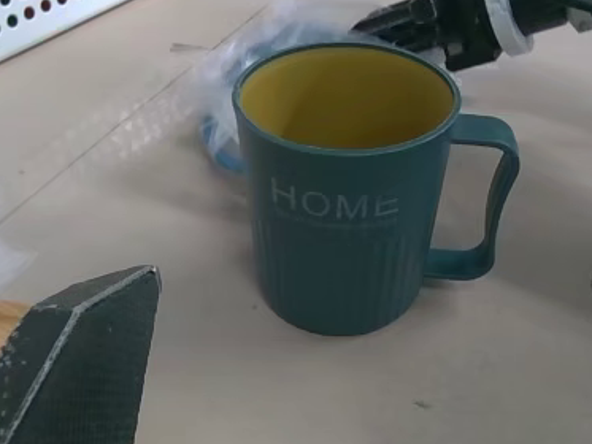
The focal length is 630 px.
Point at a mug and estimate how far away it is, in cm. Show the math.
Position in the image: (348, 126)
Edges: (364, 44), (400, 315)
Span in pixels = sqrt((400 - 364)**2 + (315 - 44)**2) = 273 px
Actual span ~ 11.1 cm
Distance = focal length * actual span / span in pixels = 630 * 11.1 / 273 = 25.6 cm
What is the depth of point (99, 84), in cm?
41.9
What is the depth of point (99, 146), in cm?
36.5
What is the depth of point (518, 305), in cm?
26.6
